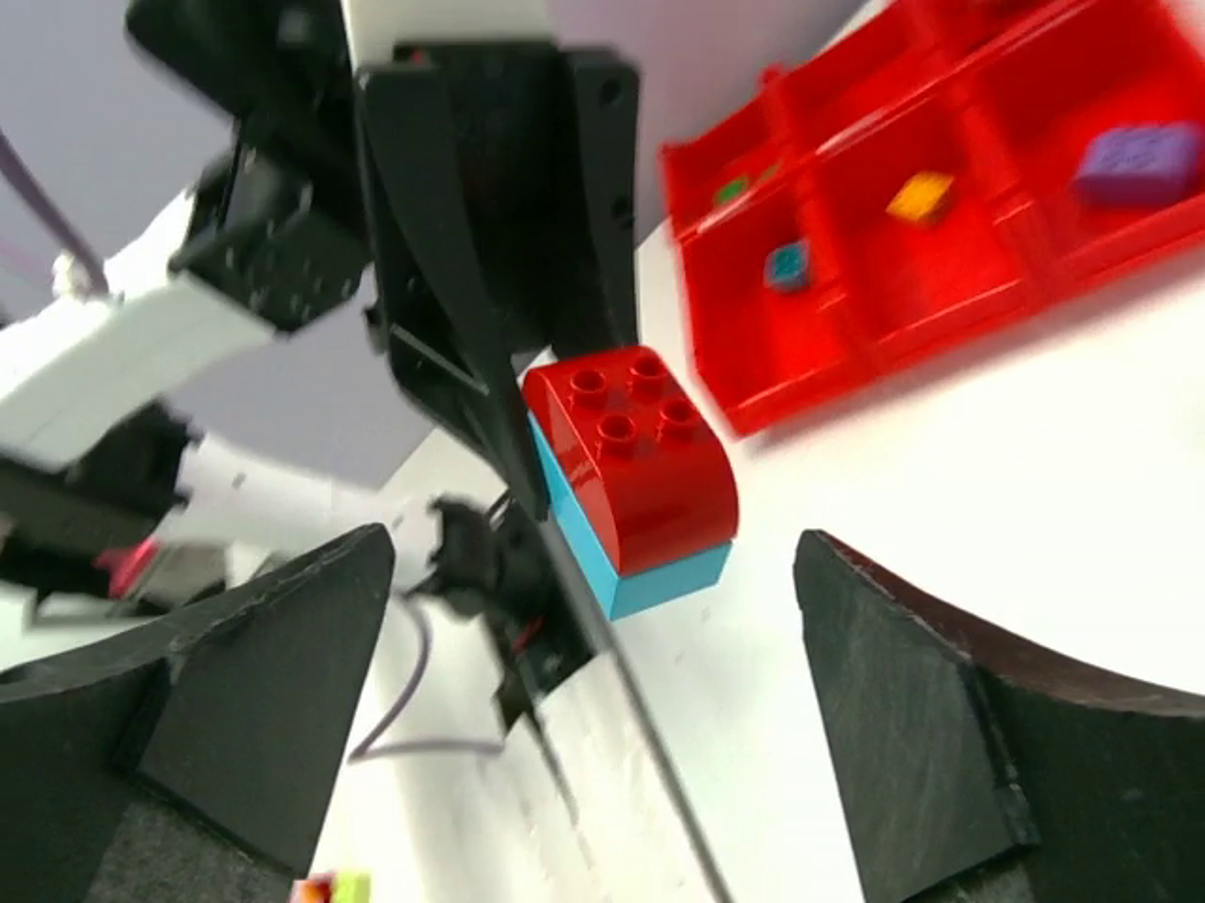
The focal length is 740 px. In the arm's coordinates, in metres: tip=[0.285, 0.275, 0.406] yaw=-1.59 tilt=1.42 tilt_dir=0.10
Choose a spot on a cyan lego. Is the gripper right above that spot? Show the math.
Cyan lego: pixel (654, 587)
Spot straight below the gripper: (656, 570)
Error right in the picture ≈ -0.008 m
Error up in the picture ≈ 0.001 m
Picture right, in the arm's axes = (cos(yaw), sin(yaw)) = (cos(-1.59), sin(-1.59)) = (-0.019, -1.000)
Picture up, in the arm's axes = (-sin(yaw), cos(yaw)) = (1.000, -0.019)
Move = error right · picture right + error up · picture up = -0.008 · (-0.019, -1.000) + 0.001 · (1.000, -0.019) = (0.001, 0.008) m
Goal = tip + move = (0.285, 0.275) + (0.001, 0.008) = (0.286, 0.283) m
Distance to move = √(0.001² + 0.008²) = 0.008 m
Lined up (within 0.02 m)? 0.008 < 0.02, so yes
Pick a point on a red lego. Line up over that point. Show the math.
Red lego: pixel (642, 459)
Spot straight below the gripper: (656, 570)
Error right in the picture ≈ 0.005 m
Error up in the picture ≈ 0.021 m
Picture right, in the arm's axes = (cos(yaw), sin(yaw)) = (cos(-1.59), sin(-1.59)) = (-0.019, -1.000)
Picture up, in the arm's axes = (-sin(yaw), cos(yaw)) = (1.000, -0.019)
Move = error right · picture right + error up · picture up = 0.005 · (-0.019, -1.000) + 0.021 · (1.000, -0.019) = (0.021, -0.005) m
Goal = tip + move = (0.285, 0.275) + (0.021, -0.005) = (0.306, 0.270) m
Distance to move = √(0.021² + (-0.005)²) = 0.022 m
Already lined up (within 0.02 m)? 0.022 ≥ 0.02, so no
